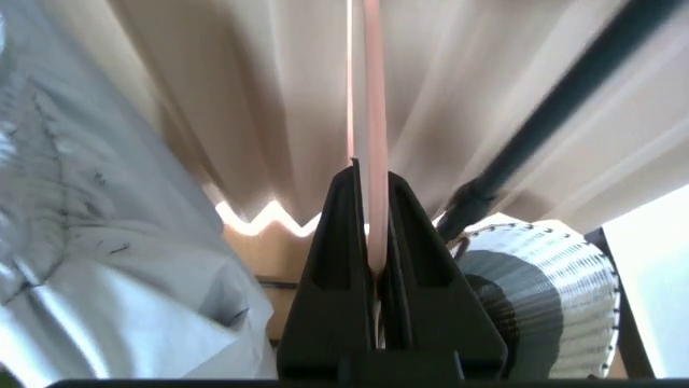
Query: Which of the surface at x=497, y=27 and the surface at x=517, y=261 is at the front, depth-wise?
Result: The surface at x=497, y=27
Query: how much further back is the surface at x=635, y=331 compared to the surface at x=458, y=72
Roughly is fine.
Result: Approx. 0.37 metres
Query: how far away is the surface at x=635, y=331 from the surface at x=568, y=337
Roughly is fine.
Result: Approx. 0.39 metres
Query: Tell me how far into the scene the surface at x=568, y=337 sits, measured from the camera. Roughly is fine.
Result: Approx. 0.74 metres
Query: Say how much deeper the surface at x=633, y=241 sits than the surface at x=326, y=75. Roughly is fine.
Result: Approx. 0.34 metres
